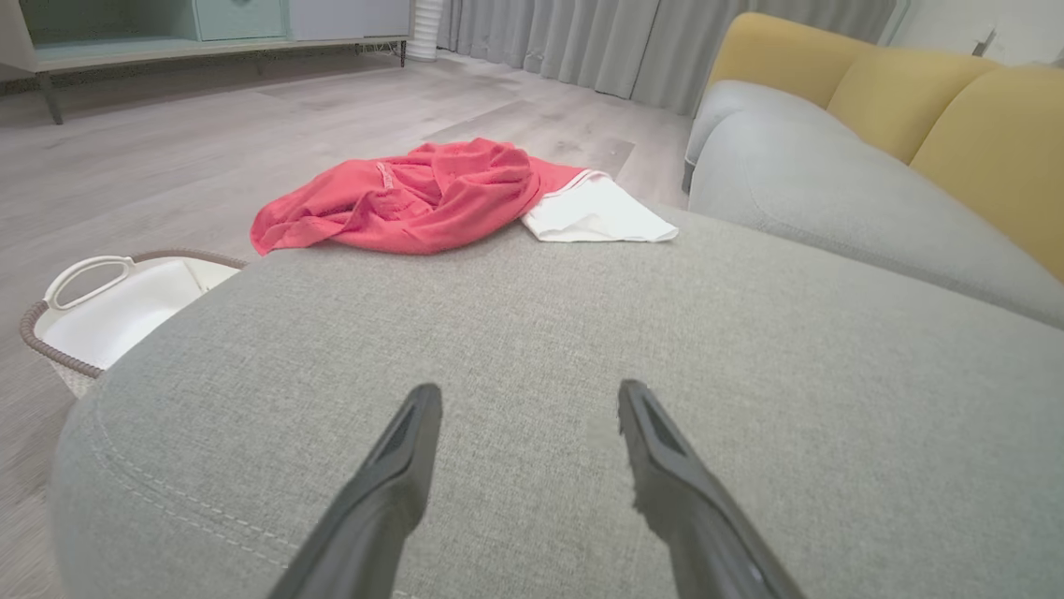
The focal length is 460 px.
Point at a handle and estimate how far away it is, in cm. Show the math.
Position in the image: (93, 262)
Edges: (45, 301), (127, 257)
Apparent span = √((127 − 45)² + (301 − 257)²) = 93 px
Physical span ≈ 10.5 cm
Distance = focal length × physical span ÷ apparent span = 460 × 10.5 ÷ 93 = 51.9 cm
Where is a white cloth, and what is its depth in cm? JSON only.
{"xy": [587, 212], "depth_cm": 36.2}
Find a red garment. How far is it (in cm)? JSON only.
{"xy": [417, 203], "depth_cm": 33.9}
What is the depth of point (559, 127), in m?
2.337
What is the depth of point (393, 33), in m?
2.631
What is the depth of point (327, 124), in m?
1.679
